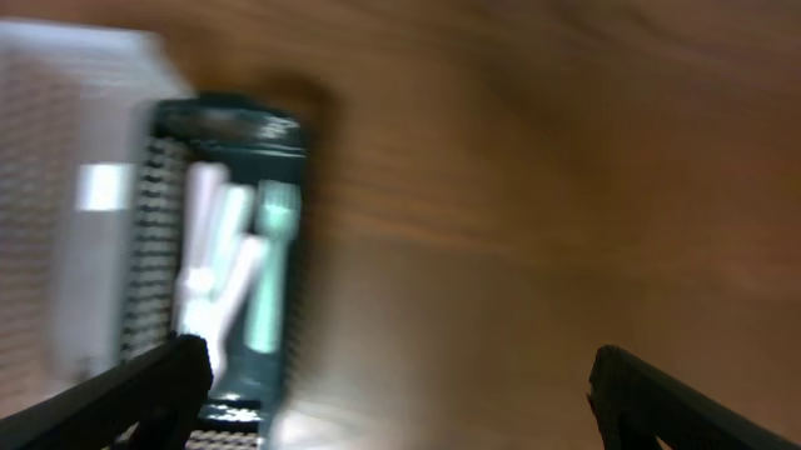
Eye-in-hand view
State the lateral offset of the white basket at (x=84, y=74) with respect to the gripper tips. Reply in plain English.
Looks like 29.4 centimeters left.
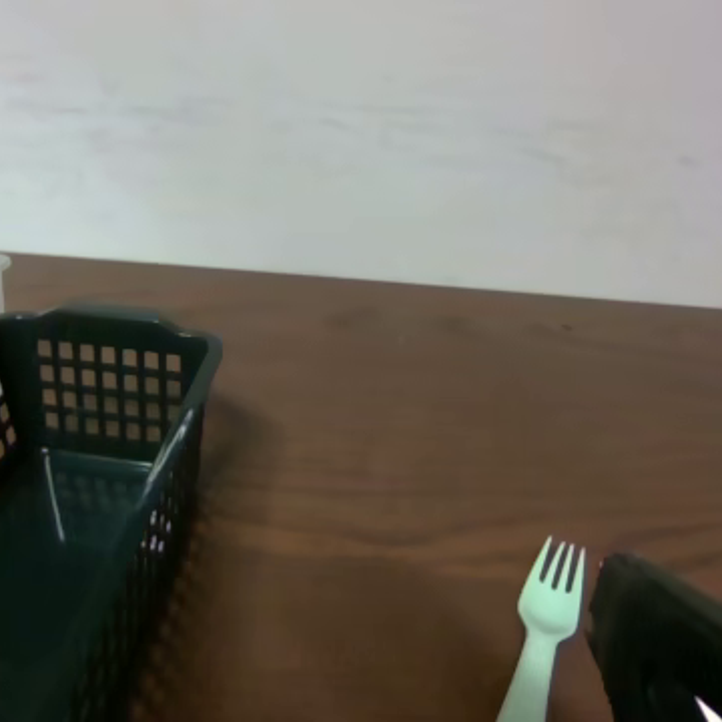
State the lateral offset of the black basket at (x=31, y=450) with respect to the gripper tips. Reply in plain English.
Looks like 14.6 centimeters left.
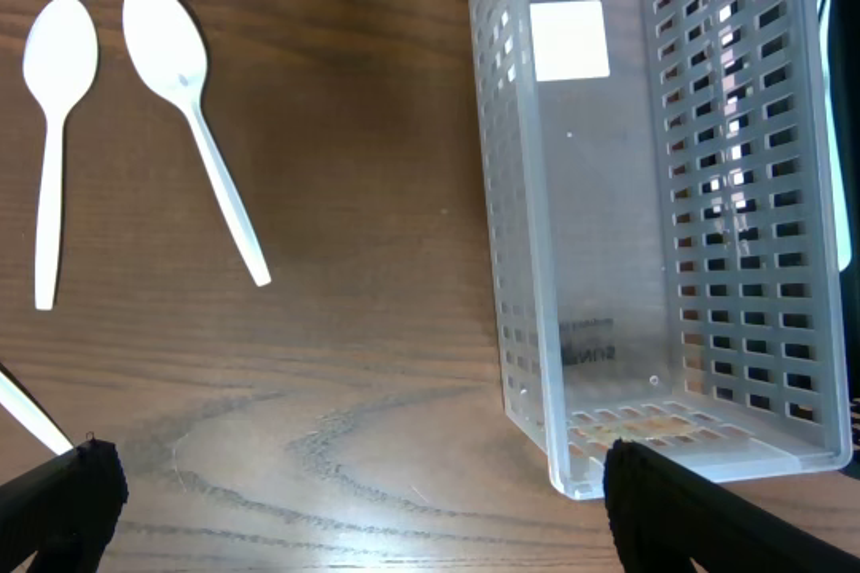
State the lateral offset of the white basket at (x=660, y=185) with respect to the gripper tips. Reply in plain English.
Looks like 17.7 centimeters right.
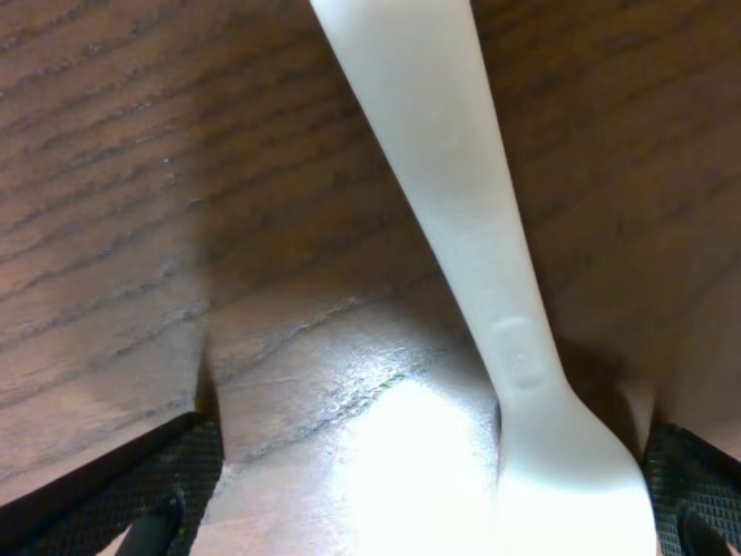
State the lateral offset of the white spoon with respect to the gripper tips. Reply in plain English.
Looks like 2.7 centimeters right.
